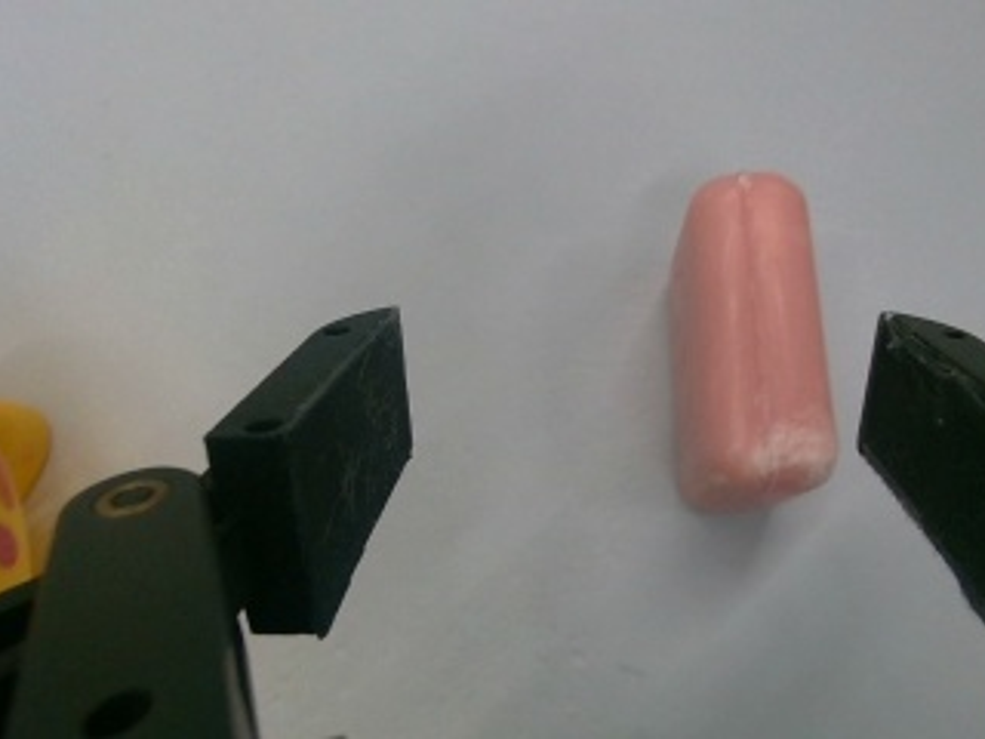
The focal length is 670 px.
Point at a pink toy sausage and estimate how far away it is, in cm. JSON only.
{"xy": [749, 340], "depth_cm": 14.7}
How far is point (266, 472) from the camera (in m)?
0.07
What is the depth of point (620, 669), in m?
0.17
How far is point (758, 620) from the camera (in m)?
0.18
